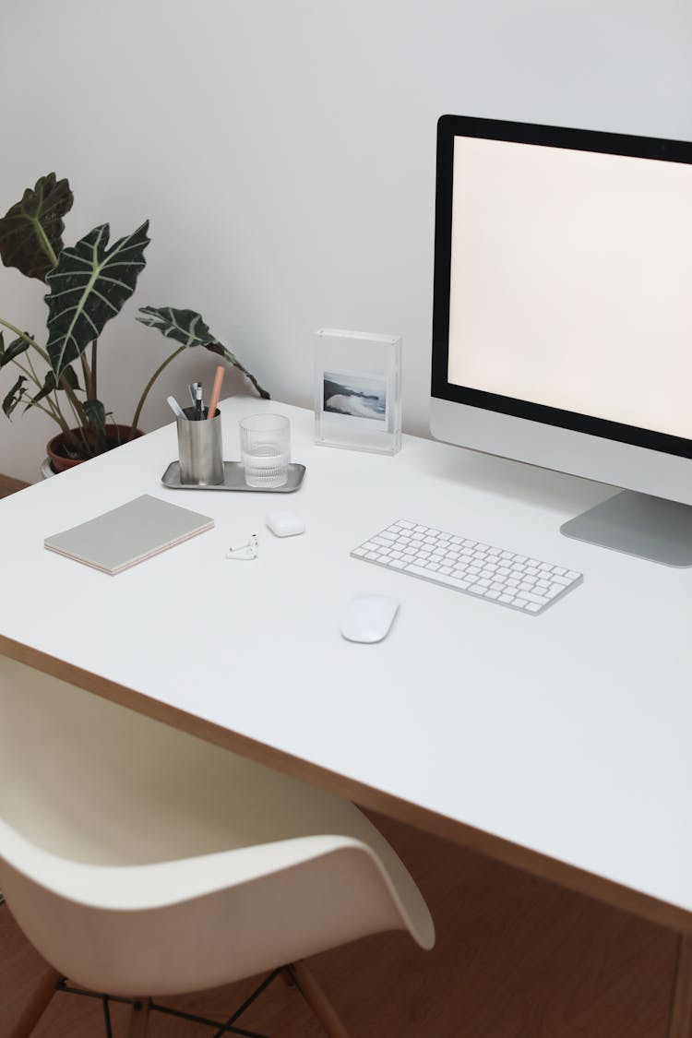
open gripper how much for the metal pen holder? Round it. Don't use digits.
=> Six centimetres.
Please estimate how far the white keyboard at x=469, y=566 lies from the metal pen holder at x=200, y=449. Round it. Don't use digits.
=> Forty-two centimetres.
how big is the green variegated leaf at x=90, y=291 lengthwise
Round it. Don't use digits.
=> Twenty-five centimetres.
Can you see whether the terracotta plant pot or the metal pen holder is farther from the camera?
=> The terracotta plant pot.
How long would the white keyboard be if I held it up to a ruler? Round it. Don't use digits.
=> Twenty-six centimetres.
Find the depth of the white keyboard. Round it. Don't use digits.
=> Two hundred four centimetres.
